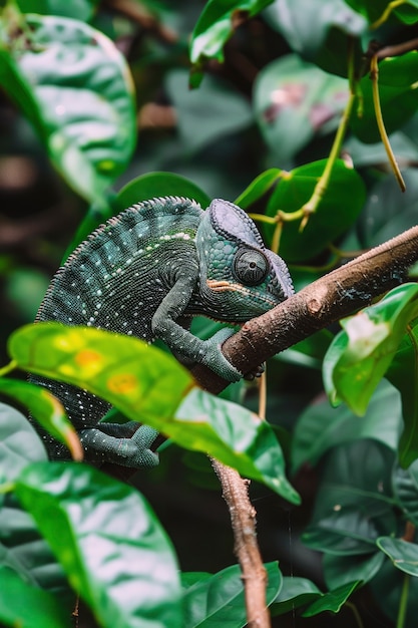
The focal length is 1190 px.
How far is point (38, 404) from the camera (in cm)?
54.4
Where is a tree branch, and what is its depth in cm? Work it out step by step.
Position in the image: (245, 545)
Endpoints: (229, 466), (263, 627)
Apparent size = sqrt((263 - 229)^2 + (627 - 466)^2) = 165 px
True size: about 8.3 cm
Distance from the camera = focal length * true size / apparent size = 1190 * 8.3 / 165 = 59.9 cm
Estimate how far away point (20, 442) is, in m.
0.563
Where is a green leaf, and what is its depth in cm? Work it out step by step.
Position in the image: (145, 400)
Endpoints: (21, 328), (298, 497)
Apparent size = sqrt((298 - 21)^2 + (497 - 328)^2) = 324 px
True size: about 14.4 cm
Distance from the camera = focal length * true size / apparent size = 1190 * 14.4 / 324 = 52.9 cm
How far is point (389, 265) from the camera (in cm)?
63.8
